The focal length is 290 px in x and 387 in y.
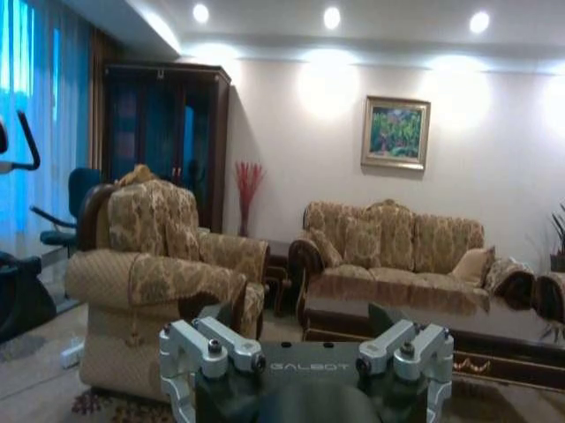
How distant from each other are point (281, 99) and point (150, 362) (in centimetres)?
277.5

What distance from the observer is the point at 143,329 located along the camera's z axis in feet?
5.23

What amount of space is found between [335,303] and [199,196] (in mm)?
2237

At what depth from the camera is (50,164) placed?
122.55 inches

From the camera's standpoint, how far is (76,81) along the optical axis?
3.32m

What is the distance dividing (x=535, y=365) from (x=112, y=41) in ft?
15.53

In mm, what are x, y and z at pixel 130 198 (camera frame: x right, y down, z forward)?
(-903, -57, 1629)

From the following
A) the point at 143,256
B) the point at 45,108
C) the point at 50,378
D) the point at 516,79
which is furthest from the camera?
the point at 516,79

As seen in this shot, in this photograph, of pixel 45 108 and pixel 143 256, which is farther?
pixel 45 108

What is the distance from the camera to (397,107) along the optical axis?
347.4 centimetres

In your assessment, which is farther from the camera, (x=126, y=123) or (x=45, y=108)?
(x=126, y=123)

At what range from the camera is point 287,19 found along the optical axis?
329.0 cm

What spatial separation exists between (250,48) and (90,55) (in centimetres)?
193.5

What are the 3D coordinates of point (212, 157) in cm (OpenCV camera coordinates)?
(-89.8, -49.6, 342.3)

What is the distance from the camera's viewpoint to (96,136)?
3460 millimetres

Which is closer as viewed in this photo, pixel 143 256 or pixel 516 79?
pixel 143 256

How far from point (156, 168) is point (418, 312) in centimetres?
309.0

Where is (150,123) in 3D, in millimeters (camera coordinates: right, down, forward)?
(-1681, -816, 3491)

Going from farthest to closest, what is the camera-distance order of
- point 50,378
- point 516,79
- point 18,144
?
point 516,79, point 18,144, point 50,378

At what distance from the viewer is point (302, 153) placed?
11.915 ft

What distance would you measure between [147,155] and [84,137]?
777mm

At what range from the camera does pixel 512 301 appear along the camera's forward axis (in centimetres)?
227.4

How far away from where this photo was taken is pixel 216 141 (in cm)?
344.6
